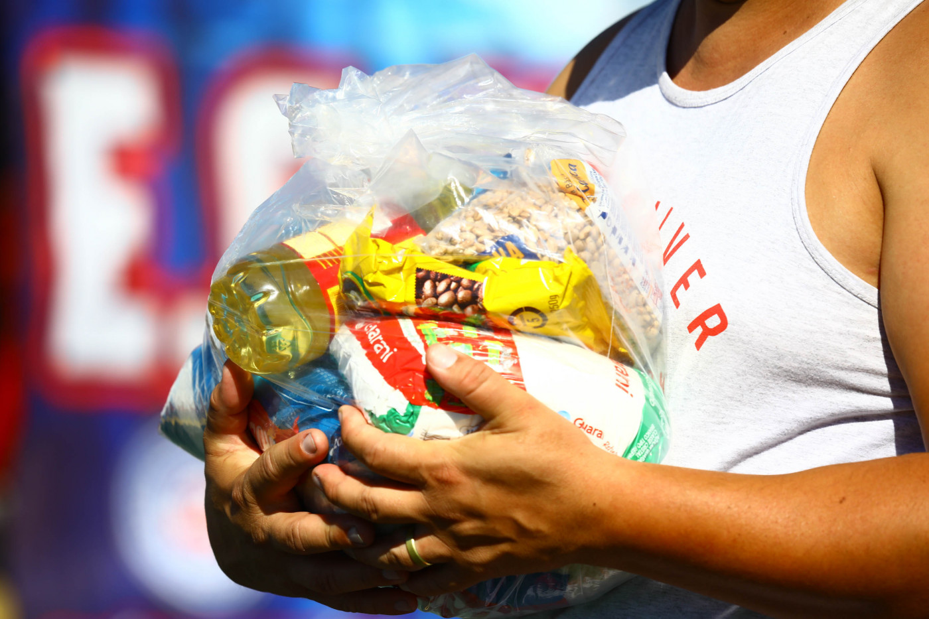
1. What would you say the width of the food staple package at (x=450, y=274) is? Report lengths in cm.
24.0 cm
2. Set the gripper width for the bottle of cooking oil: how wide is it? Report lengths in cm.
6.6 cm
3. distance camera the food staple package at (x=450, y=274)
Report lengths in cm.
48.0 cm
